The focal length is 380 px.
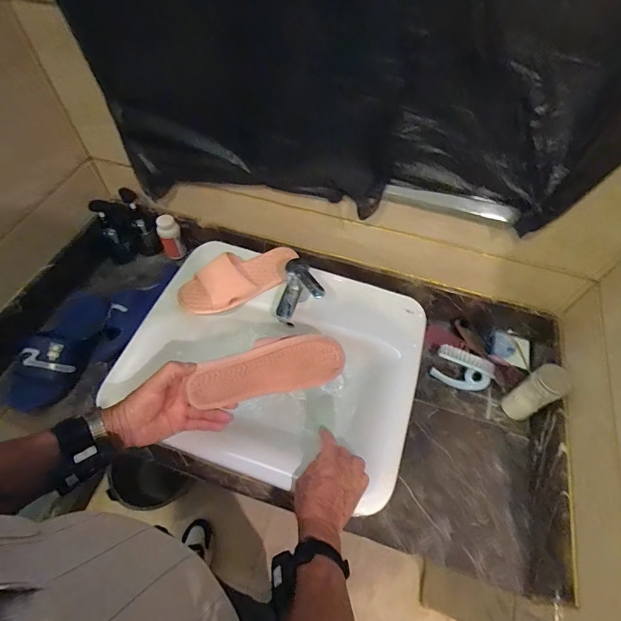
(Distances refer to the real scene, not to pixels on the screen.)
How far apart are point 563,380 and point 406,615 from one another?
0.93m

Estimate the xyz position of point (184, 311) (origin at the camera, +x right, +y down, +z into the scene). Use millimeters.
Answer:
(-253, 2, 763)

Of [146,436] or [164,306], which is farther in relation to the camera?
[164,306]

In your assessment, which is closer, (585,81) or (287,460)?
(585,81)

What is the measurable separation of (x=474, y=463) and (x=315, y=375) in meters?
0.38

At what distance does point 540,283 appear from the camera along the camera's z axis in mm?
756

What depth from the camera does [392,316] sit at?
0.79 m

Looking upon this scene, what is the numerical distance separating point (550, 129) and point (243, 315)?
1.971ft

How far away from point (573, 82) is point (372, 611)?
1.38 m

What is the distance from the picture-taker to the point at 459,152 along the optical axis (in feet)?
1.86

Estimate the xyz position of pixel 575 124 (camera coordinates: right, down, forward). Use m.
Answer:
(0.332, -0.234, 0.477)

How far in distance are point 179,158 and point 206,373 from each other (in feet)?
1.43

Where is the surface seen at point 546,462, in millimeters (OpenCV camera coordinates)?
(430, 278, 693)

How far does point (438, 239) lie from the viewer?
75.5cm

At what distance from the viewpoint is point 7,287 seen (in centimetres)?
68.3

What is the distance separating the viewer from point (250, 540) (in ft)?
4.27

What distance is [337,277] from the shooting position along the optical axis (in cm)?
84.0

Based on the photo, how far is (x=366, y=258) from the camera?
85.5 centimetres

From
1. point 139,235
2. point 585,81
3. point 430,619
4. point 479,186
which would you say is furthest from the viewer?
point 430,619

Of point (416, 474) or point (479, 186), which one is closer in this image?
point (479, 186)

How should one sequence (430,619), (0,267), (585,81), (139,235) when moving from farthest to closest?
(430,619)
(139,235)
(0,267)
(585,81)

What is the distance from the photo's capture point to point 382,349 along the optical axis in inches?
30.04

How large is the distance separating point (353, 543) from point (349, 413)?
66.1 cm
